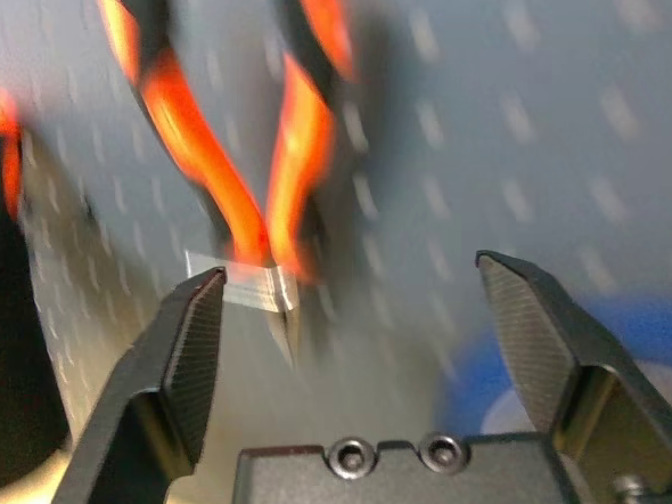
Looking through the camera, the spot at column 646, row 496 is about 6.6 cm away.
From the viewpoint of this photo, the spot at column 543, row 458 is 6.3 cm away.
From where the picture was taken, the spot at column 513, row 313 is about 10.8 cm away.
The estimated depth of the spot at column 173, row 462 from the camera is 8.8 cm.
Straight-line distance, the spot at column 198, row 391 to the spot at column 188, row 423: 0.9 cm.
